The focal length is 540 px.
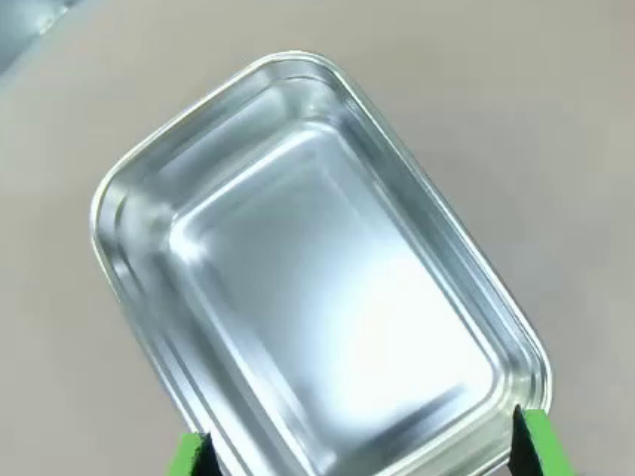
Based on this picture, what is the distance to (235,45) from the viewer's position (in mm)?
290

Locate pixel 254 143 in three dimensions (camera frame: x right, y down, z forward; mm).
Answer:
(-32, -48, 271)

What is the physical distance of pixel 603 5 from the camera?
25.4 cm

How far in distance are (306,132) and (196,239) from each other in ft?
0.254

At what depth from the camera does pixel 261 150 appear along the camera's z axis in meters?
0.273

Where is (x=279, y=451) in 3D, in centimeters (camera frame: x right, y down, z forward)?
(-1.8, 9.9, 23.6)

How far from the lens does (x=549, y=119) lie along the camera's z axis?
0.248m

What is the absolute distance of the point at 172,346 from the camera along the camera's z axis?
8.85 inches

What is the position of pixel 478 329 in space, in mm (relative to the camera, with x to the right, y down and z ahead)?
(73, 41, 234)

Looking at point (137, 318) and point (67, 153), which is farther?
point (67, 153)

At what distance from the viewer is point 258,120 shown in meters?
0.255

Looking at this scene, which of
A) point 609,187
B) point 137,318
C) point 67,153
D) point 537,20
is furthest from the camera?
point 67,153

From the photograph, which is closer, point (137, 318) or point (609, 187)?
point (137, 318)

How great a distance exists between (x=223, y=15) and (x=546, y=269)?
0.742 ft

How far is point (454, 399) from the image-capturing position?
0.756ft

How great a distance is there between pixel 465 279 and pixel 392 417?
0.233 ft

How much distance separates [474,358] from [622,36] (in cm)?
19.3

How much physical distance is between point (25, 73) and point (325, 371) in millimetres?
280

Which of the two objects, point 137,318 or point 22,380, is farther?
point 22,380

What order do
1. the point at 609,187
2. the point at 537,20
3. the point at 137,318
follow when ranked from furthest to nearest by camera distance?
the point at 537,20 > the point at 609,187 > the point at 137,318

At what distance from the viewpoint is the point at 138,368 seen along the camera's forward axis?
0.263 metres

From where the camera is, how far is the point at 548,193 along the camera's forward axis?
9.48 inches

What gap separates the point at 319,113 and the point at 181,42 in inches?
3.98
